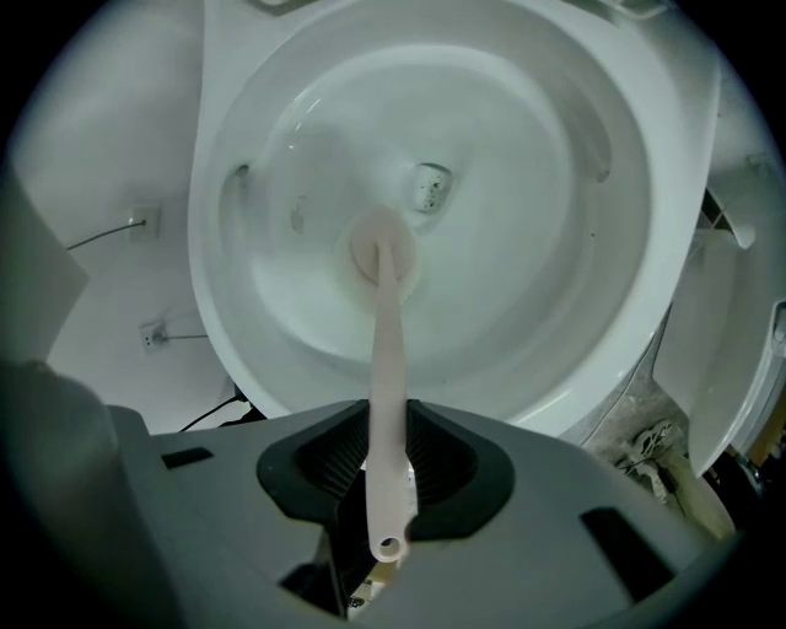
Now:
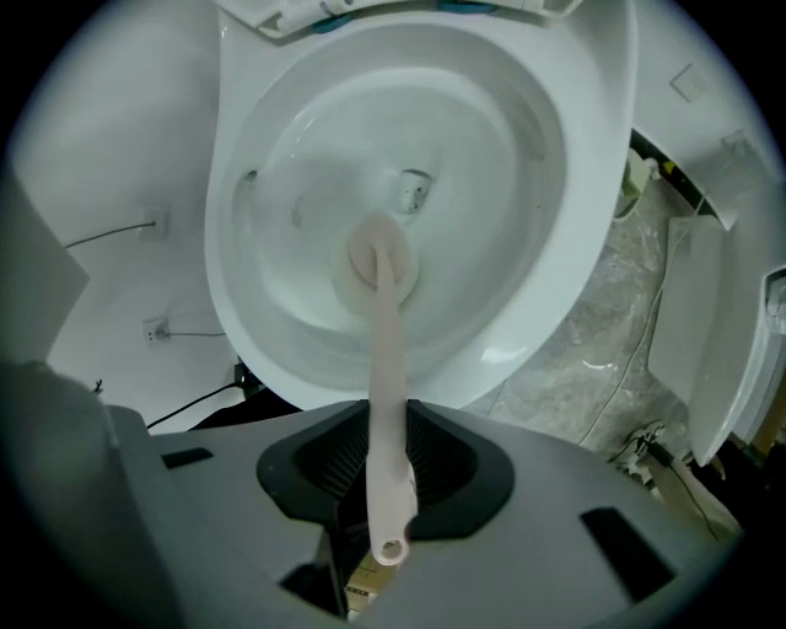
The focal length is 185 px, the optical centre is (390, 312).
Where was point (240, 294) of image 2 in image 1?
[232, 314]
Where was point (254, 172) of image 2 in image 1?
[246, 166]
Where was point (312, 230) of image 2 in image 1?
[315, 232]
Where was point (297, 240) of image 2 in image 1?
[297, 244]
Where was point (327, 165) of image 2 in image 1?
[332, 155]
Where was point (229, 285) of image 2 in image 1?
[219, 304]
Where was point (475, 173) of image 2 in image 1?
[513, 177]
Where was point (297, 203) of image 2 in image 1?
[297, 200]
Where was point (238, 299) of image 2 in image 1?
[231, 320]
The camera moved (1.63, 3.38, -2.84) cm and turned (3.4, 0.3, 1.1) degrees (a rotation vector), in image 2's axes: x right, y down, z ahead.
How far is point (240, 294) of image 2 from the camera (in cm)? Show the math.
In image 1: (232, 314)
Lens distortion: too large to triangulate
Estimated depth ~ 17.5 cm
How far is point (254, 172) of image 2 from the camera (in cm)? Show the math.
In image 1: (246, 166)
Lens distortion: too large to triangulate
Estimated depth ~ 18.0 cm
